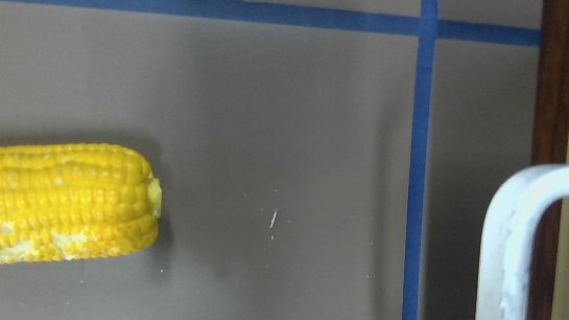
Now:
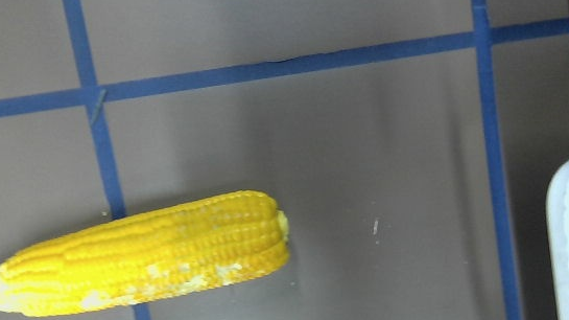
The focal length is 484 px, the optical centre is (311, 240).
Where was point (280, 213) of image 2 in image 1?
[154, 181]
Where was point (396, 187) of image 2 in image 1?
[304, 178]
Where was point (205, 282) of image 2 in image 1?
[36, 252]
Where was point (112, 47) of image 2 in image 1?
out of view
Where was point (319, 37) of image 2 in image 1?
out of view
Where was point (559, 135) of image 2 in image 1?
[488, 155]
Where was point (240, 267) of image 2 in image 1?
[86, 239]
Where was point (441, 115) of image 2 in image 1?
[368, 105]
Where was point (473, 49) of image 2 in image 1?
[416, 38]
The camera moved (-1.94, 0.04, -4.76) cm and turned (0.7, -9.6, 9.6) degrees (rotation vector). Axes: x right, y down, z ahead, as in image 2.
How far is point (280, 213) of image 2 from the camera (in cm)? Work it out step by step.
Same point in image 1: (154, 181)
Lens distortion: small
With the camera's turn undone = (154, 181) rotated by (-0.7, 9.6, -9.6) degrees = (233, 208)
Shift in x = 233 - 280 = -47 px
Pixels from centre = 233 - 311 = -78 px
Depth = (focal length * move right - pixels from centre * move ahead) / shift = (484 * (-1.94) - (-78) * (-4.76)) / (-47) = (-938.96 - 371.28) / (-47) = -1310.24 / (-47) = 27.9 cm
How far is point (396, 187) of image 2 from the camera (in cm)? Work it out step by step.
Same point in image 1: (304, 178)
Lens distortion: small
With the camera's turn undone = (304, 178) rotated by (-0.7, 9.6, -9.6) degrees = (375, 179)
Shift in x = 375 - 396 = -21 px
Pixels from centre = 375 - 311 = 64 px
Depth = (focal length * move right - pixels from centre * move ahead) / shift = (484 * (-1.94) - 64 * (-4.76)) / (-21) = (-938.96 - (-304.64)) / (-21) = -634.32 / (-21) = 30.2 cm
